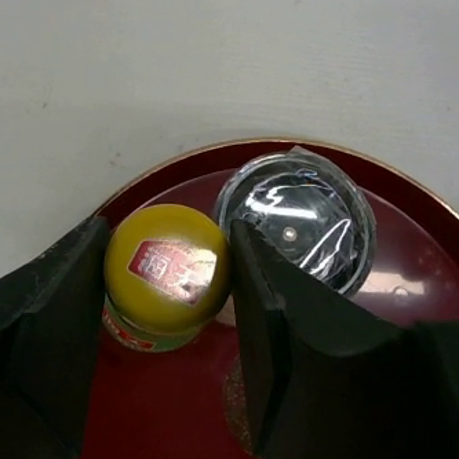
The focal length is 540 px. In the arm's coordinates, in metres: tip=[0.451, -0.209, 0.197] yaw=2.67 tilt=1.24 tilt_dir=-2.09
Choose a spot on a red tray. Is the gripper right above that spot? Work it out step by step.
Red tray: at (160, 439)
Going straight down, the gripper lands at: (168, 231)
Error right in the picture ≈ 0.014 m
Error up in the picture ≈ -0.072 m
Picture right, in the arm's axes = (cos(yaw), sin(yaw)) = (cos(2.67), sin(2.67)) = (-0.891, 0.454)
Picture up, in the arm's axes = (-sin(yaw), cos(yaw)) = (-0.454, -0.891)
Move = error right · picture right + error up · picture up = 0.014 · (-0.891, 0.454) + (-0.072) · (-0.454, -0.891) = (0.020, 0.071) m
Goal = tip + move = (0.451, -0.209) + (0.020, 0.071) = (0.471, -0.138) m
Distance to move = √(0.020² + 0.071²) = 0.074 m
Lined up (within 0.02 m)? 0.074 ≥ 0.02, so no
